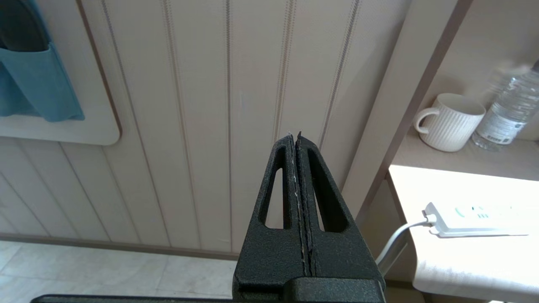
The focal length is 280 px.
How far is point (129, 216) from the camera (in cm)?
95.0
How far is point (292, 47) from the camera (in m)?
0.556
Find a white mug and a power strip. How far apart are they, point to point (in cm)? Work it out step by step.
White mug: at (453, 116), depth ≈ 51.2 cm
Power strip: at (466, 220), depth ≈ 39.6 cm
Gap across the image ≈ 17.8 cm
Depth gap = 51.2 − 39.6 = 11.6 cm
Distance = √(gap across the image² + depth gap²) = √(17.8² + 11.6²) = 21.2 cm
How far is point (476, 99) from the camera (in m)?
0.571
